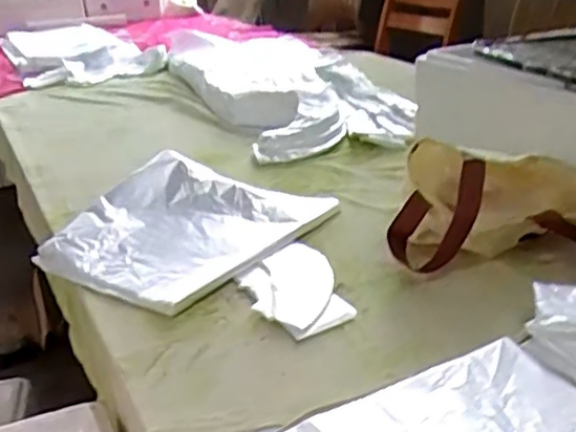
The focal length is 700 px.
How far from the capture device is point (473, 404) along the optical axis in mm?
549

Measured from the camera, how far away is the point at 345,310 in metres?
0.694

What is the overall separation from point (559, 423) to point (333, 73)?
1.102m

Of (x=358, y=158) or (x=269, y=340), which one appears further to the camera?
(x=358, y=158)

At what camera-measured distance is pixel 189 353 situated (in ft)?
2.164

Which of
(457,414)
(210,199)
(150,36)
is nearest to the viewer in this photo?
(457,414)

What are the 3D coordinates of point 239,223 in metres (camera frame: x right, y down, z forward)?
(-0.060, 0.010, 0.878)

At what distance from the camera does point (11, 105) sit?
154.3 centimetres

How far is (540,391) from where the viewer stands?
559 mm

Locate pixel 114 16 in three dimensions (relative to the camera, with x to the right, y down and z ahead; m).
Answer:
(-0.607, -0.702, 2.480)

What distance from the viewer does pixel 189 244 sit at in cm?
81.5

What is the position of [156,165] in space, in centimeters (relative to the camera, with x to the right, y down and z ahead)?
(-17.3, -6.7, 93.2)

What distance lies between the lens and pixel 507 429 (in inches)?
20.57

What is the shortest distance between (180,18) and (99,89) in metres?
0.911

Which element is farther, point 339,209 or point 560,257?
point 339,209

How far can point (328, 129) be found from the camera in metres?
1.188

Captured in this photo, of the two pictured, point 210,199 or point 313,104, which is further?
point 313,104

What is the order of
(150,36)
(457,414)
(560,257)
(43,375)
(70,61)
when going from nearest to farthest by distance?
(457,414)
(560,257)
(43,375)
(70,61)
(150,36)

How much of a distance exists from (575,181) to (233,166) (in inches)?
20.94

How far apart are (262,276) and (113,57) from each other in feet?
4.497

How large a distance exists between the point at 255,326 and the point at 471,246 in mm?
238

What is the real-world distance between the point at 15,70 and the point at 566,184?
1489 mm

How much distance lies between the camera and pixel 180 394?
0.606m
